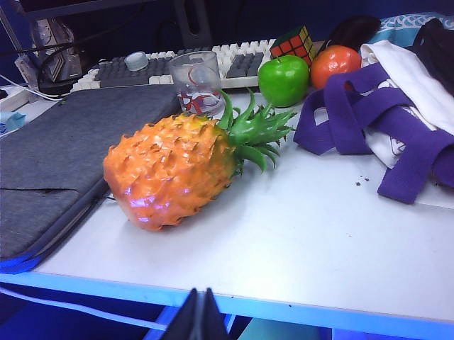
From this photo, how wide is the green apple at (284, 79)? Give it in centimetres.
roughly 7.8 centimetres

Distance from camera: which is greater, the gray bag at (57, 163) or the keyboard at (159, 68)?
The keyboard, it's more distant.

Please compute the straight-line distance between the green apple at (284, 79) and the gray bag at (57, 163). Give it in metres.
Straight line: 0.348 metres.

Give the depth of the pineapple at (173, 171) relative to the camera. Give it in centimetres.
Maybe 29.1 centimetres.

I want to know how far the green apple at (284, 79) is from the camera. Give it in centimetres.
Approximately 48.6 centimetres.

